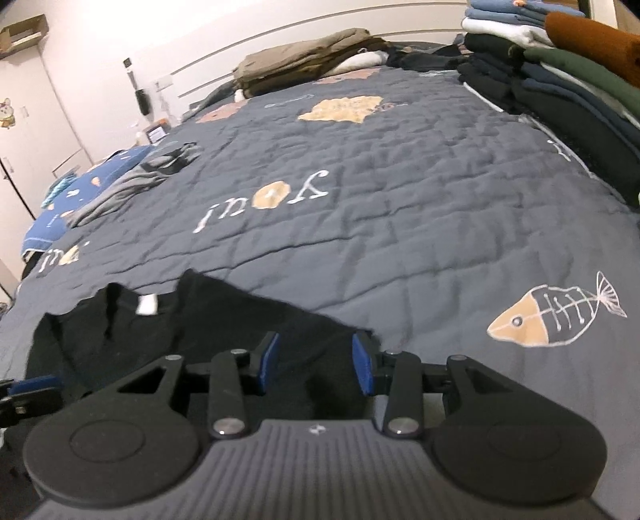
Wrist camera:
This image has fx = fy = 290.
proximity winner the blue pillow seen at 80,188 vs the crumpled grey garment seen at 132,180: crumpled grey garment
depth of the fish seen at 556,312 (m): 0.170
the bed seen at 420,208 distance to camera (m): 0.305
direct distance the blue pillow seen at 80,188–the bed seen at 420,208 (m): 1.210
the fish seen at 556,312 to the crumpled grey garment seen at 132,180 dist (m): 0.846
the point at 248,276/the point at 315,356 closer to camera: point at 315,356
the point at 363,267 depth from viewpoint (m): 0.272
